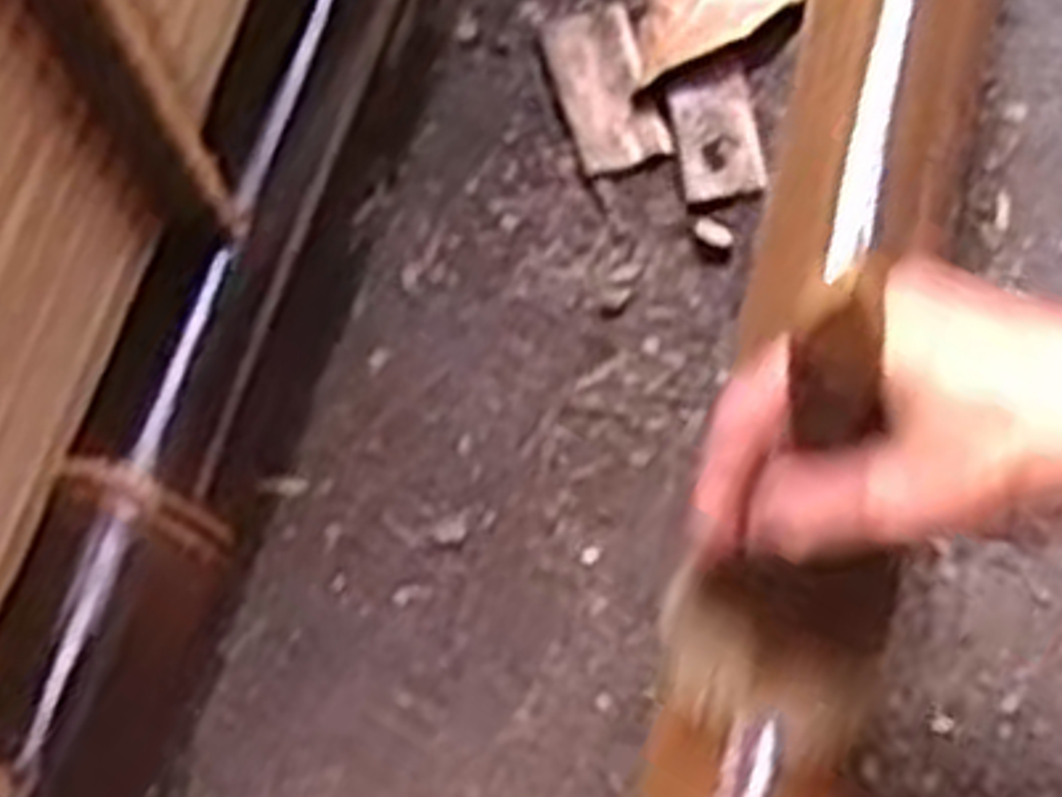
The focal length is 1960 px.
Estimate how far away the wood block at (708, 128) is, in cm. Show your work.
Opposite edges: (701, 67), (731, 201)
Actual span: about 5.4 cm
Apparent span = sqrt((731 - 701)^2 + (201 - 67)^2) = 137 px
Distance = focal length * actual span / apparent span = 1960 * 5.4 / 137 = 77.3 cm
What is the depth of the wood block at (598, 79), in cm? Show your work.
Opposite edges: (575, 12), (631, 171)
Actual span: about 6.9 cm
Apparent span = sqrt((631 - 575)^2 + (171 - 12)^2) = 169 px
Distance = focal length * actual span / apparent span = 1960 * 6.9 / 169 = 80.0 cm
